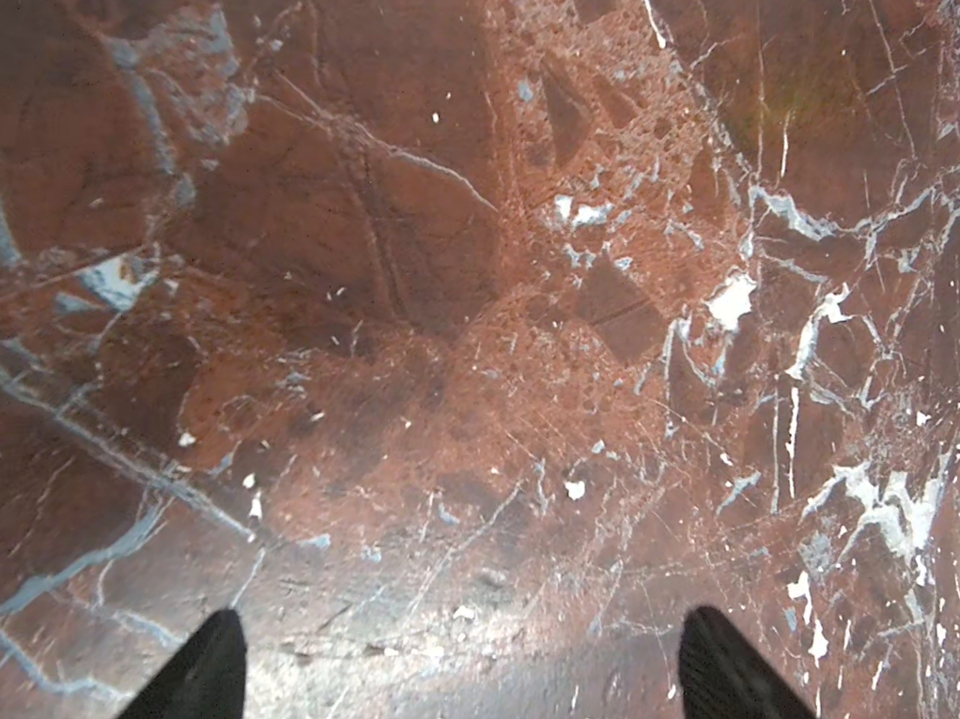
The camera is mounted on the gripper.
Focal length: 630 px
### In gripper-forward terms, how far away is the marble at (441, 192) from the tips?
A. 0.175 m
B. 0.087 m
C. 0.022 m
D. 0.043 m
B

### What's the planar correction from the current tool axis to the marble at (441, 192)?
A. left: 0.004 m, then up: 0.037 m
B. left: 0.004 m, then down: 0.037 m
A

